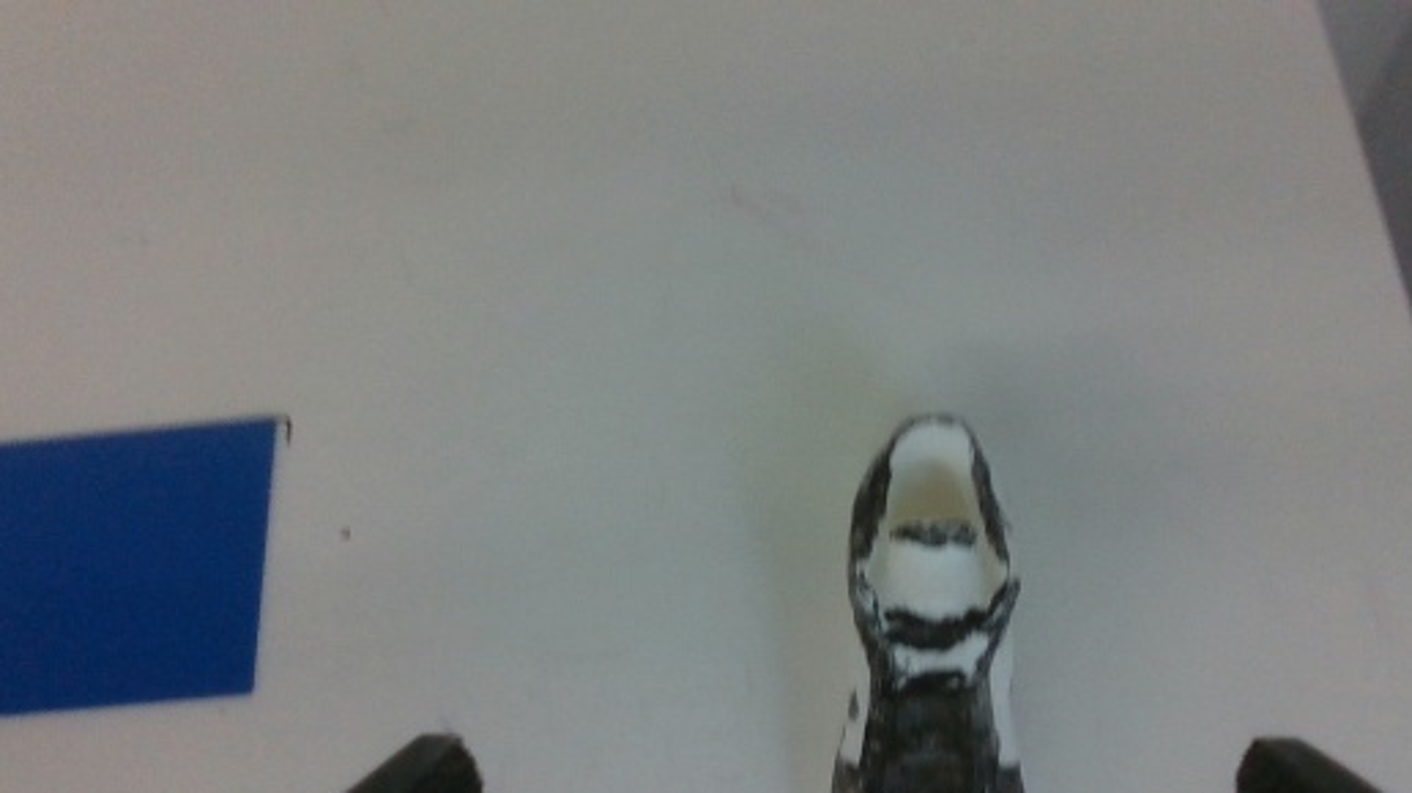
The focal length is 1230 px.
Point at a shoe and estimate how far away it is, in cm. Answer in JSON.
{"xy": [931, 693], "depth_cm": 32.0}
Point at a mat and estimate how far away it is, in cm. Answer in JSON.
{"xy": [86, 559], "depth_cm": 41.9}
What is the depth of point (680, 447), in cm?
41.9
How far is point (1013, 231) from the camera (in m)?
0.443
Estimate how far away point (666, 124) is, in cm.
47.3
